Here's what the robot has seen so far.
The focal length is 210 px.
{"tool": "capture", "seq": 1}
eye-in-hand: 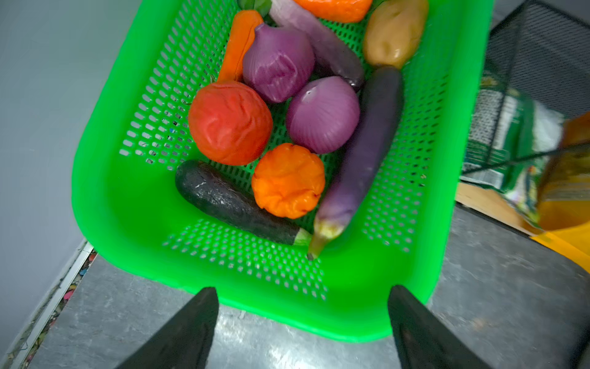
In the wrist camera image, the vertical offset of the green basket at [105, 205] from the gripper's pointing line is 0.9 centimeters up.
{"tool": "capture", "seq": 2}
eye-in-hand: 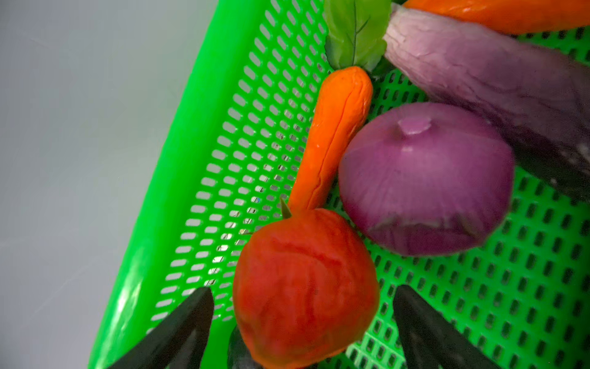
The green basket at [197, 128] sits 9.0 centimeters from the gripper's fingertips.
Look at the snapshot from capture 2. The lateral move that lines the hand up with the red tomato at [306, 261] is 0.4 centimeters right.
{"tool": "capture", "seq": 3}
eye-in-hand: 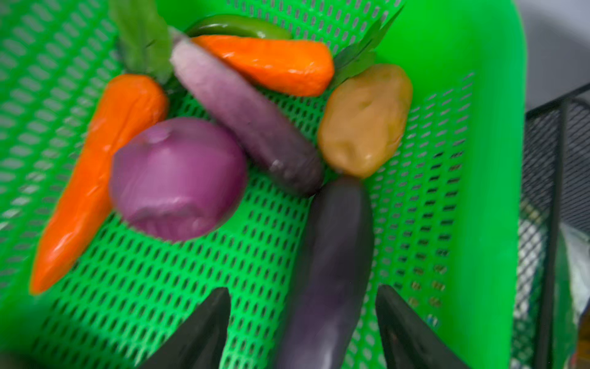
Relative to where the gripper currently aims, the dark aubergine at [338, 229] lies 2.6 centimeters right and 0.6 centimeters up.
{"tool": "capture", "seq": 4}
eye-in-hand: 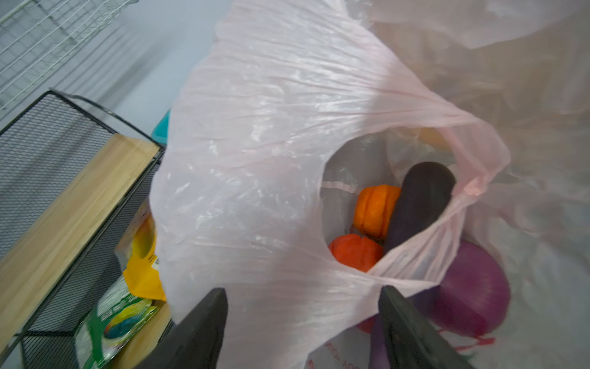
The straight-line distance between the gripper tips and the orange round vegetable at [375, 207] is 15.2 centimeters.
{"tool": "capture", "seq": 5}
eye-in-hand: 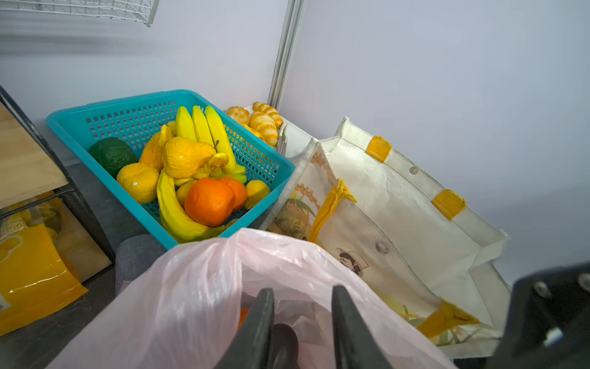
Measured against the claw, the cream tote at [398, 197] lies right.
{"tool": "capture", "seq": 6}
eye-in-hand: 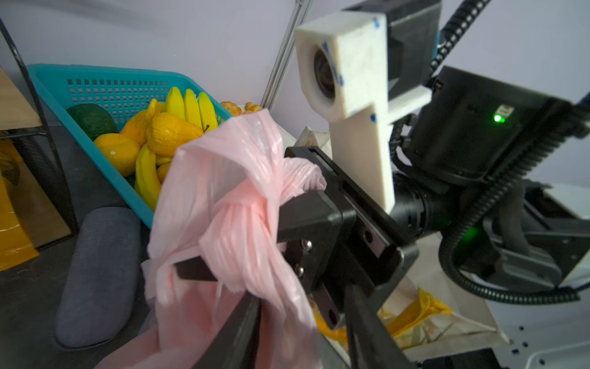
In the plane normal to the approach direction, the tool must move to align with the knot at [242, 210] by 2.0 centimeters left and 4.4 centimeters up.
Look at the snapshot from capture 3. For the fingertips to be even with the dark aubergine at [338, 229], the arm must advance 3.9 centimeters.
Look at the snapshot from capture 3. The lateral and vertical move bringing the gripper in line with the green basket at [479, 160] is 8.6 centimeters right and 5.2 centimeters up.
